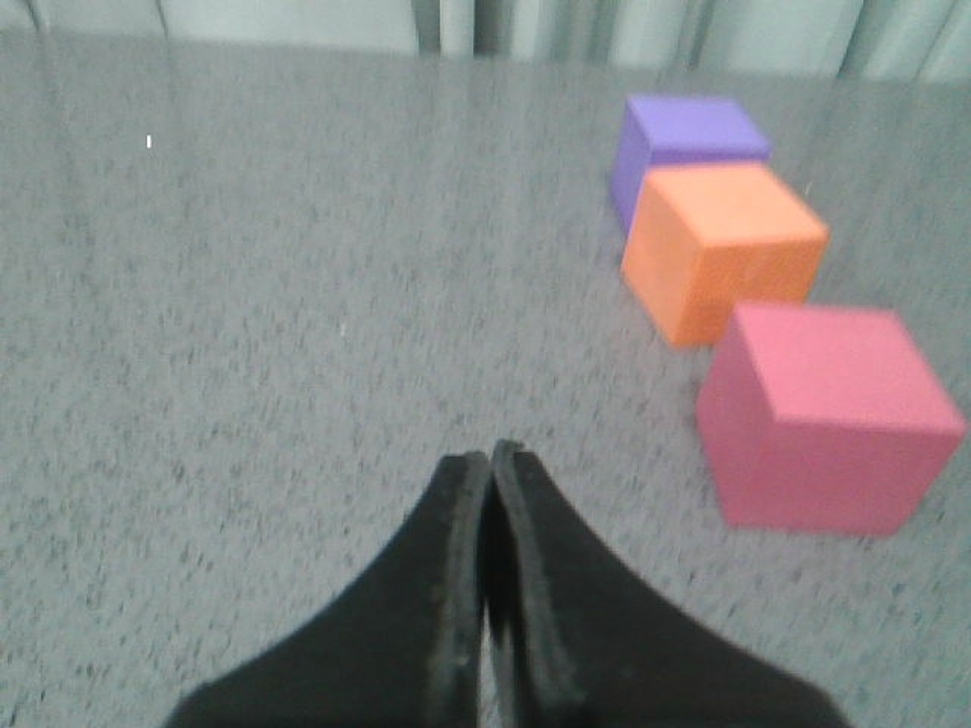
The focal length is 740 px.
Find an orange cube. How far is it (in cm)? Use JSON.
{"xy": [722, 235], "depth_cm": 31.0}
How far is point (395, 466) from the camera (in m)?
0.28
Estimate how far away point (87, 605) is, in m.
0.23
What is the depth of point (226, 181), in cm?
42.7
